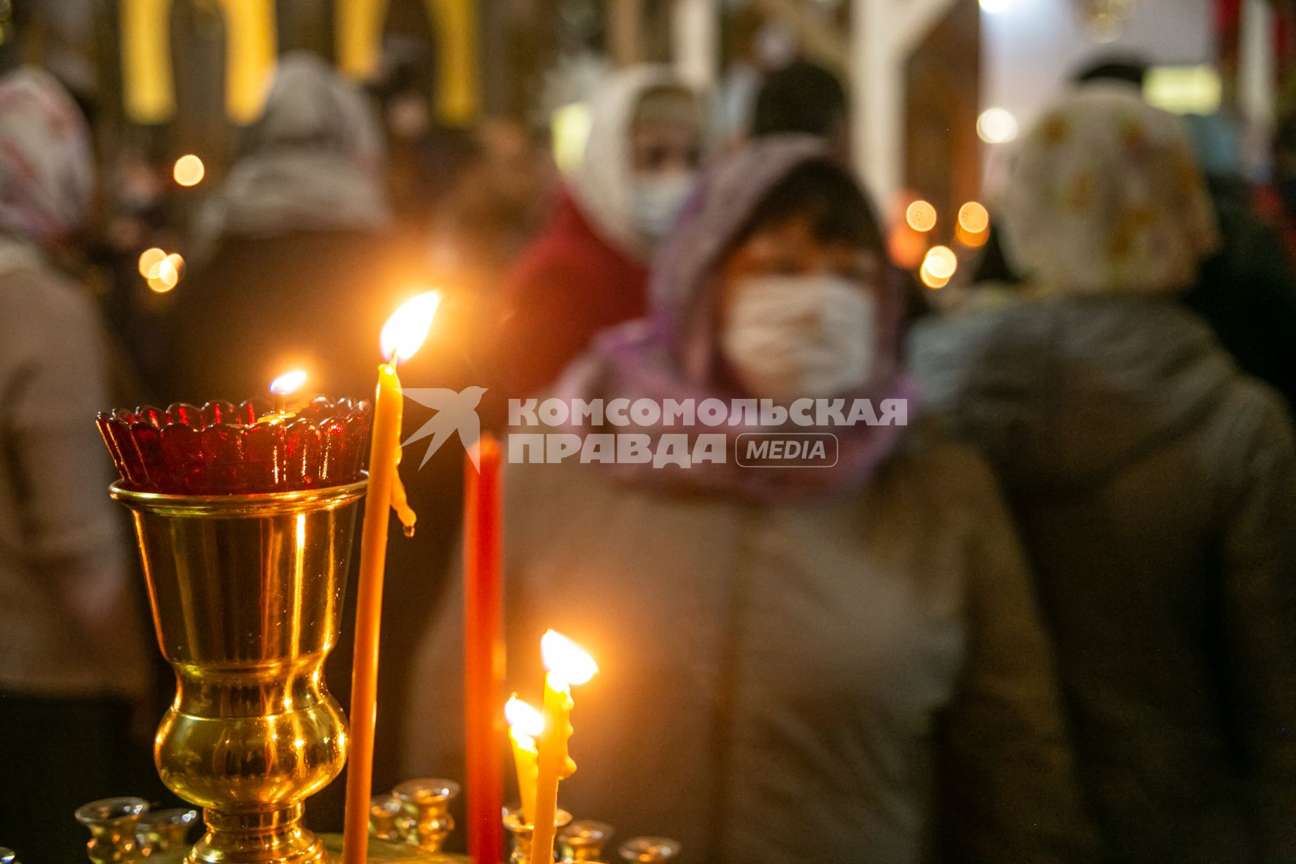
In this picture, how far from the camera is the lit candle at (524, 750) in centimetres? Leave out the unit. -> 65
Along its longest axis, how long is the ribbed red glass at (237, 446) in centimetres? Leave out the unit. -> 8
Work out how far the ribbed red glass at (237, 446) is from the camera's viewpoint. In centimetres, please. Leave out the unit. -> 63
